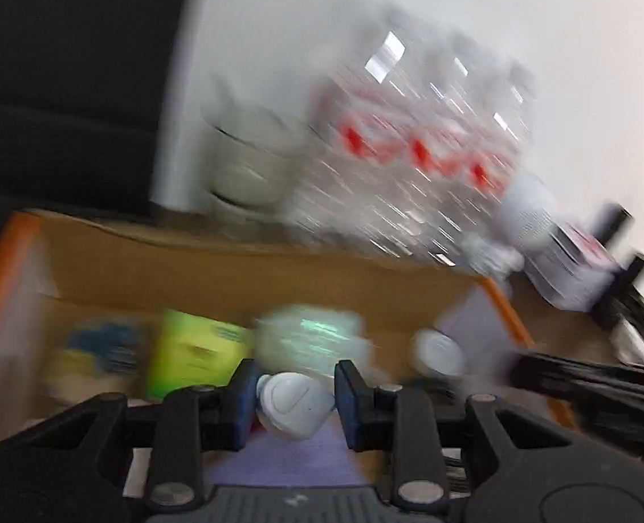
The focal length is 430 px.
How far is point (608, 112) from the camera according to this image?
0.40m

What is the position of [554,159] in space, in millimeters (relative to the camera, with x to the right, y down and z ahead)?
(268, -116, 429)

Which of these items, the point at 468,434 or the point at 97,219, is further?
the point at 97,219

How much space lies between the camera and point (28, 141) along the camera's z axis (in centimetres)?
20.0

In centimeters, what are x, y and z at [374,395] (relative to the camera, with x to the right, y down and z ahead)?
(1.4, 3.4, 10.6)

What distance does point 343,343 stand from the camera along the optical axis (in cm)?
24.2

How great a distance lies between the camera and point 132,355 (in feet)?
0.71

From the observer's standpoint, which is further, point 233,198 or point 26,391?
point 233,198

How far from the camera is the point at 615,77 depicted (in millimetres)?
364

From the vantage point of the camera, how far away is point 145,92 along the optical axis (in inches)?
7.92

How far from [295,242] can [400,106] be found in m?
0.15

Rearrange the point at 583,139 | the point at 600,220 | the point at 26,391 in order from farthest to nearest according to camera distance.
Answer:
the point at 600,220, the point at 583,139, the point at 26,391

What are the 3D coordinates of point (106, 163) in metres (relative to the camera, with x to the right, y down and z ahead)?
(-0.125, -0.058, 0.222)

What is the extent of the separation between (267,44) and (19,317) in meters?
0.26

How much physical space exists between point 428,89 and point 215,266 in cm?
22.0

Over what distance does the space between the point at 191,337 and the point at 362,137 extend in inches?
7.43

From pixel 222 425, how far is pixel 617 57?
509 mm

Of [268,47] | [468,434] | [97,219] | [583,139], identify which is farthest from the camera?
[583,139]

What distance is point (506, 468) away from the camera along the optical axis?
63 mm

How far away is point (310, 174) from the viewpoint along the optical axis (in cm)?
33.9

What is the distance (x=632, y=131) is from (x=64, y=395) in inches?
24.65

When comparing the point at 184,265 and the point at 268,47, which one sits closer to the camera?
the point at 184,265

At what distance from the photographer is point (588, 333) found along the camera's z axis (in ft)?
1.53
